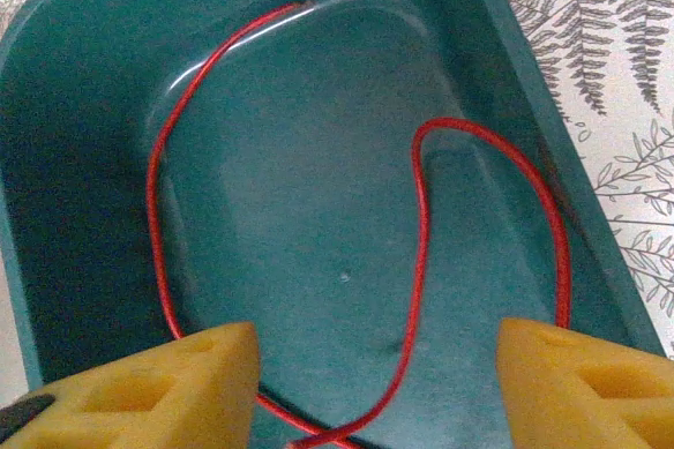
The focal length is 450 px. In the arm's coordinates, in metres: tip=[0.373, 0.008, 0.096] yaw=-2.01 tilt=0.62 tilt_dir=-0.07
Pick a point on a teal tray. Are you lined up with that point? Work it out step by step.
Teal tray: at (92, 68)
Where the gripper would land if lowered vertically: (427, 292)
Gap right in the picture ≈ -0.118 m
Gap up in the picture ≈ 0.086 m
Picture right, in the arm's axes = (cos(yaw), sin(yaw)) = (cos(-2.01), sin(-2.01)) = (-0.425, -0.905)
Picture up, in the arm's axes = (-sin(yaw), cos(yaw)) = (0.905, -0.425)
Move = gap right × picture right + gap up × picture up = -0.118 × (-0.425, -0.905) + 0.086 × (0.905, -0.425) = (0.128, 0.070) m
New position = tip + move = (0.373, 0.008) + (0.128, 0.070) = (0.501, 0.078) m
Length of the move = √(0.128² + 0.070²) = 0.146 m
Lined up (within 0.02 m)? 0.146 ≥ 0.02, so no
